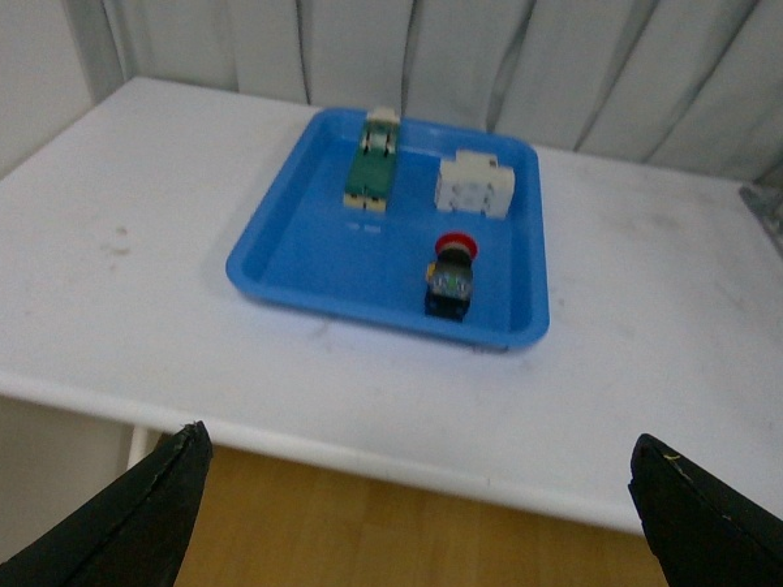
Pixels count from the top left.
The left-right offset of the blue tray near (x=309, y=253) with respect to the end effector is 2.4 inches to the left.
The forward distance from the fingertips along the approach axis to the blue tray near (x=309, y=253) is 14.5 inches.
